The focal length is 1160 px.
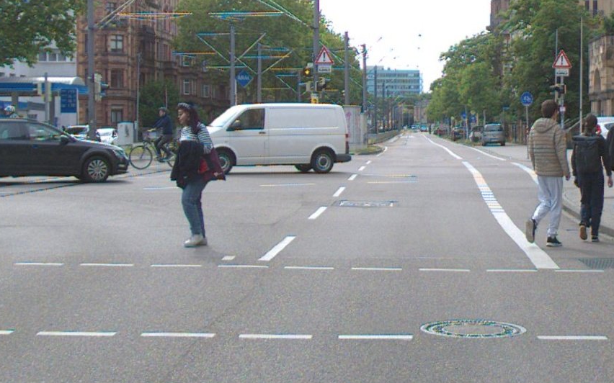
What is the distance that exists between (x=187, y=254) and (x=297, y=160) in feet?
67.0

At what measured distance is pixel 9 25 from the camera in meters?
78.8

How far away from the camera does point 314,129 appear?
34.0 m

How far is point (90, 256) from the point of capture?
13.2m

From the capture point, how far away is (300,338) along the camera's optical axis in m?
8.30

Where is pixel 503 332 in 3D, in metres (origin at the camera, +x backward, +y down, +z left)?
(-8.33, 0.96, -1.41)

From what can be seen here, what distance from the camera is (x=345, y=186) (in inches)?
1099

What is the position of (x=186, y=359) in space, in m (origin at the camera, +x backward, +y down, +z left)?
(-7.49, 1.00, 0.74)

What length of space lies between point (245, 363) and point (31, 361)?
1312 millimetres

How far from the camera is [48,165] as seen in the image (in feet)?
91.8

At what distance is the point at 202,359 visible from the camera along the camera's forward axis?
7.47 meters

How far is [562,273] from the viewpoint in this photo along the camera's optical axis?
1165 cm

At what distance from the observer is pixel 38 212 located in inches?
779

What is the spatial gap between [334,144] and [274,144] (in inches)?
71.0

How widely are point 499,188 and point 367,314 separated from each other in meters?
18.5

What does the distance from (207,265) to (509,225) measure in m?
7.20

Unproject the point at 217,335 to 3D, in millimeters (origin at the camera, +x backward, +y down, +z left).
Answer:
(-8291, 945, 607)
